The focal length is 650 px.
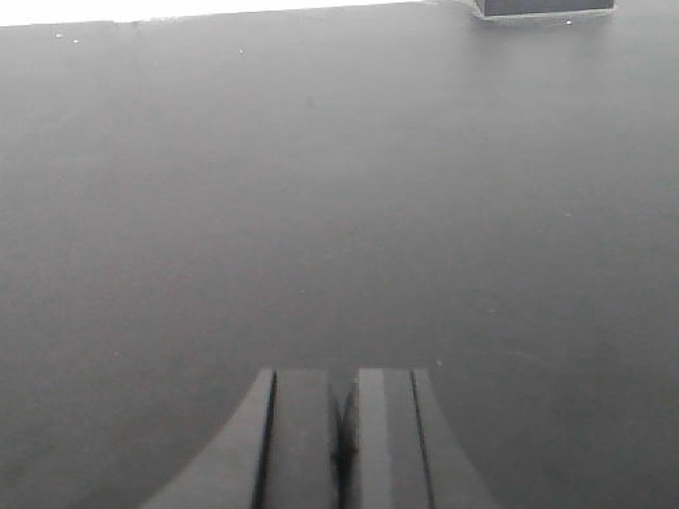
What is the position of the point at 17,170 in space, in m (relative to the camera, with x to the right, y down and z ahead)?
(-0.250, -0.066, 0.511)

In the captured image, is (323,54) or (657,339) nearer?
(657,339)

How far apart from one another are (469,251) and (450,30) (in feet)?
1.379

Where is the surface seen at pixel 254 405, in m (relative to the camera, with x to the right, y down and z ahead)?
(-0.013, 0.024, 0.103)

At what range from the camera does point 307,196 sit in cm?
44.5

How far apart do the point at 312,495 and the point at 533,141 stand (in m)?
0.435

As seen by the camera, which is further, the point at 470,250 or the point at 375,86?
the point at 375,86

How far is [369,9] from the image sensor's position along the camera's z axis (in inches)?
31.84

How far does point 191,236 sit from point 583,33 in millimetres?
495

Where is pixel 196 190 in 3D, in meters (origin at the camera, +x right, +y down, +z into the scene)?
(-0.103, -0.046, 0.468)

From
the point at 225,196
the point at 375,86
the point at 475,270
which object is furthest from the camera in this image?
the point at 375,86

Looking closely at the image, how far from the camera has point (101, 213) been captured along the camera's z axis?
0.448 m

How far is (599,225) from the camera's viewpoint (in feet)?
1.278

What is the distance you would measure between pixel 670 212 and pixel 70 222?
0.386 m

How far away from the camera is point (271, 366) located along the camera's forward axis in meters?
0.329

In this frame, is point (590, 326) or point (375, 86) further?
point (375, 86)

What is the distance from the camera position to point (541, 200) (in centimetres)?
41.5

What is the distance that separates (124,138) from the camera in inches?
21.58

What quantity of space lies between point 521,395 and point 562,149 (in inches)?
9.47

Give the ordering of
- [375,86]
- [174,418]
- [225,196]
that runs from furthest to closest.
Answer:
[375,86], [225,196], [174,418]

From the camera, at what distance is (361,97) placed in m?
0.585

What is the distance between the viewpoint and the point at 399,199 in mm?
432

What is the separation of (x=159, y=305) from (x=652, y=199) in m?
0.308
